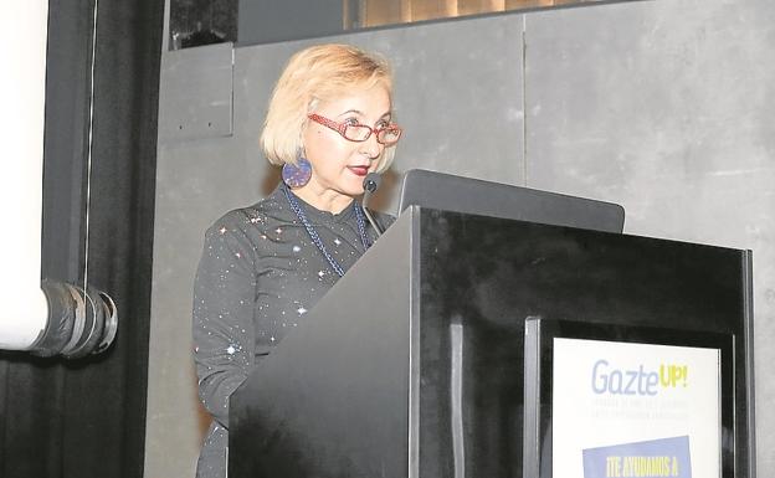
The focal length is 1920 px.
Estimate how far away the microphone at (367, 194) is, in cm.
255.0
